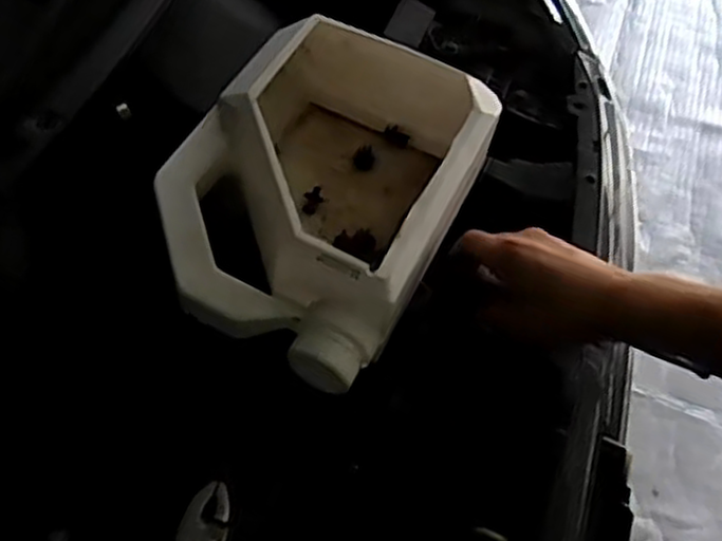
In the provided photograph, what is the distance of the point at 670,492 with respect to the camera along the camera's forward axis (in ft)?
4.946

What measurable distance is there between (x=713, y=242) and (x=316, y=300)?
59.16 inches

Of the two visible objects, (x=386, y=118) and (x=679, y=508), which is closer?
(x=386, y=118)

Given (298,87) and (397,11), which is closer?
(298,87)

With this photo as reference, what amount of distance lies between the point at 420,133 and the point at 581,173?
0.154 metres

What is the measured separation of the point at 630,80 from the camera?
2045 mm

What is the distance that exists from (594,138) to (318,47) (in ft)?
0.893

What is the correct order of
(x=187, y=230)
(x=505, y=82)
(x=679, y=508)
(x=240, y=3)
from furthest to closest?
(x=679, y=508) → (x=240, y=3) → (x=505, y=82) → (x=187, y=230)

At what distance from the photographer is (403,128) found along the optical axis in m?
0.703

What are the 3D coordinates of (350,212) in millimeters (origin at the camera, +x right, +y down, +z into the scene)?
(-10, -50, 664)

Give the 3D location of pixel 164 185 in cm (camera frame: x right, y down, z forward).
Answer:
(-15.0, -6.5, 59.1)

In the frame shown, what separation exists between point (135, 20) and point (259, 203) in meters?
0.287

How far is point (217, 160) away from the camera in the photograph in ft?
1.974

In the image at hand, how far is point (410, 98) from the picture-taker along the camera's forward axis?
2.196 feet

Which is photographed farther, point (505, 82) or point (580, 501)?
point (505, 82)

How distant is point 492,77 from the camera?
783mm

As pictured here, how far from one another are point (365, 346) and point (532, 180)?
0.896ft

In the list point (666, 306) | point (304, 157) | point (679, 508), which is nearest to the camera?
point (666, 306)

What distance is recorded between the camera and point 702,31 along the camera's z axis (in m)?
2.197

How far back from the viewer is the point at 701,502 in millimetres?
1519

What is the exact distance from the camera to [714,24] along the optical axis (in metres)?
2.223

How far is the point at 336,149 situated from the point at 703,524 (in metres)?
1.137

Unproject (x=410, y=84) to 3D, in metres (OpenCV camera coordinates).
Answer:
(0.041, -0.158, 0.657)
